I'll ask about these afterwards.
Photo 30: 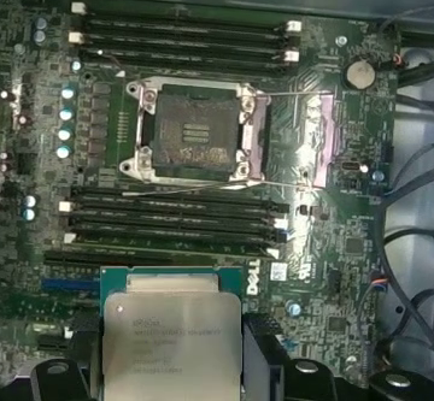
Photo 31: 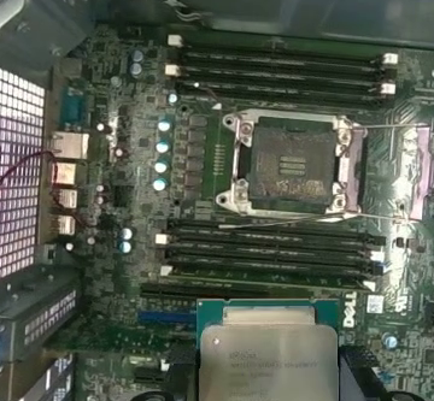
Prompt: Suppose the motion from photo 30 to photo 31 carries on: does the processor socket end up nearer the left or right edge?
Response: right

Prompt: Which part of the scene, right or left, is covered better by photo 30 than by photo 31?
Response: right

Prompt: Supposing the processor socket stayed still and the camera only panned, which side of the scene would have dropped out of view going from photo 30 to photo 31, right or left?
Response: right

